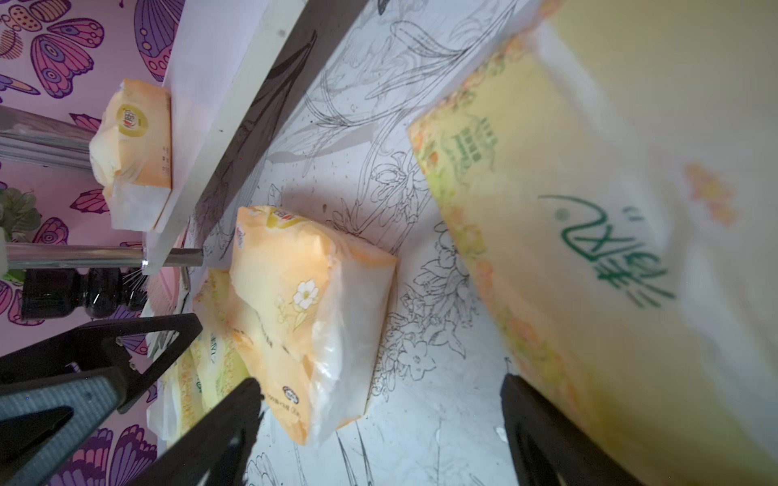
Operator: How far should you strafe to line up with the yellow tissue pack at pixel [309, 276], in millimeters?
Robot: Left by 37mm
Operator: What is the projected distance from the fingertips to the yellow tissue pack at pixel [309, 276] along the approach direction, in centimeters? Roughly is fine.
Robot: 5cm
